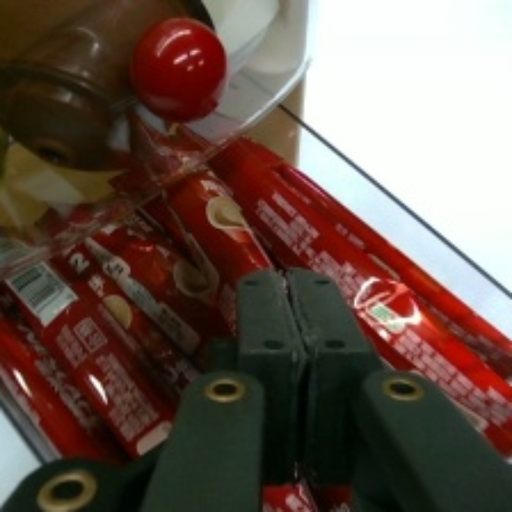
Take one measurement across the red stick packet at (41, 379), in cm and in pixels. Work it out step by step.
Actual size ≈ 1.4 cm
Opposite edges: (16, 399), (58, 366)
Apparent size = √((58 - 16)² + (399 - 366)²) = 53 px
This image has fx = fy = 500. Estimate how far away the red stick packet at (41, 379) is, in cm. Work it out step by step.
Depth = focal length × actual size / apparent size = 500 × 1.4 / 53 = 13.2 cm
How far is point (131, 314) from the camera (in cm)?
15.4
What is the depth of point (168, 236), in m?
0.153
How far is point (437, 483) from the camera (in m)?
0.053
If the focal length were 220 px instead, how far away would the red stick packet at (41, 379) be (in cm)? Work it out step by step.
Depth = focal length × actual size / apparent size = 220 × 1.4 / 53 = 5.8 cm
